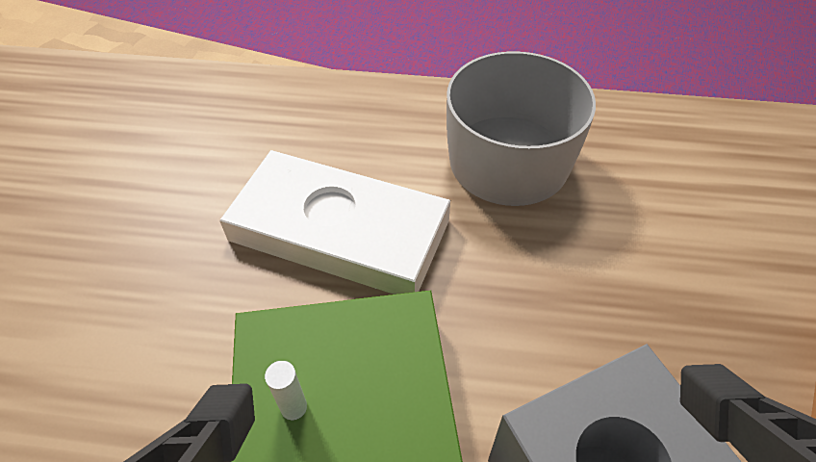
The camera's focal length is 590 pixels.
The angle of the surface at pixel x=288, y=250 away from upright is 0°.
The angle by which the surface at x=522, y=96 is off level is 85°.
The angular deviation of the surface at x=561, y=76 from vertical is 1°.
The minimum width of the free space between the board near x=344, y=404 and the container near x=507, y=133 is 0.054 metres.
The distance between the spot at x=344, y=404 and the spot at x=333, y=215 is 0.075 metres.
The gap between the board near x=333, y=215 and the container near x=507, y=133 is 0.015 metres.
